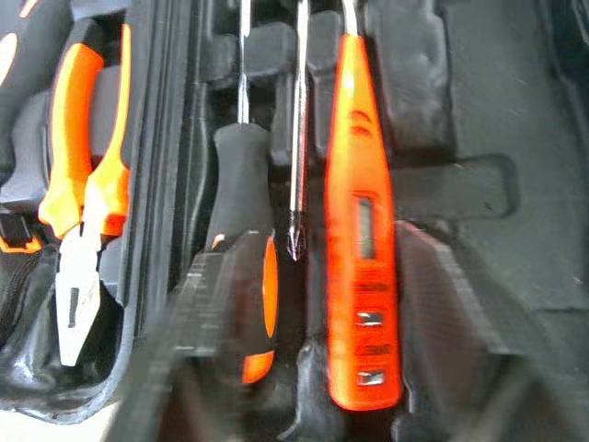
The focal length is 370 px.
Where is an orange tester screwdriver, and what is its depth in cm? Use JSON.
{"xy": [363, 338], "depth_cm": 9.1}
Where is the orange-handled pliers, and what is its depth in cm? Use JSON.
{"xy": [85, 206], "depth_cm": 13.5}
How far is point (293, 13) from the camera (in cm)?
12.9
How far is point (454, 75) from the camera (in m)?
0.11
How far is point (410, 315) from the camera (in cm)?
9.3
